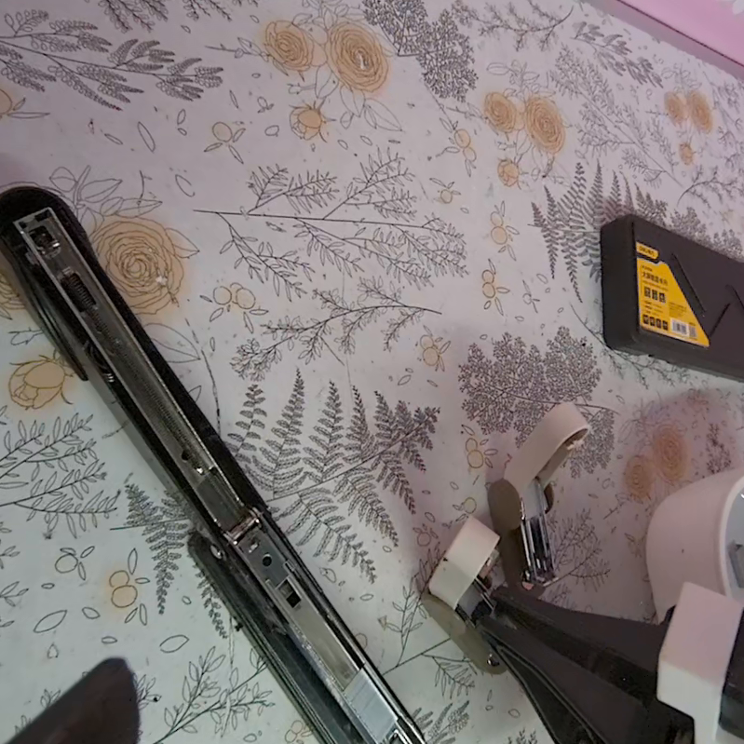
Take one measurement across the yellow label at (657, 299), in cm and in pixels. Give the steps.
Actual size ≈ 6.1 cm
Edge pixels: (637, 261), (678, 339)
Size in pixels = √((678 - 637)² + (339 - 261)²) = 88 px
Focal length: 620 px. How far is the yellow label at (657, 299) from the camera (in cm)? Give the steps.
Depth = focal length × actual size / size in pixels = 620 × 6.1 / 88 = 43.0 cm
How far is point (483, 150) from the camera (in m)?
0.40
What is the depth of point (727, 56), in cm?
66.7
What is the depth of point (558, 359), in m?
0.41
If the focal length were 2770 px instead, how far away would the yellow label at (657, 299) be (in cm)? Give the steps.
Depth = focal length × actual size / size in pixels = 2770 × 6.1 / 88 = 192.0 cm
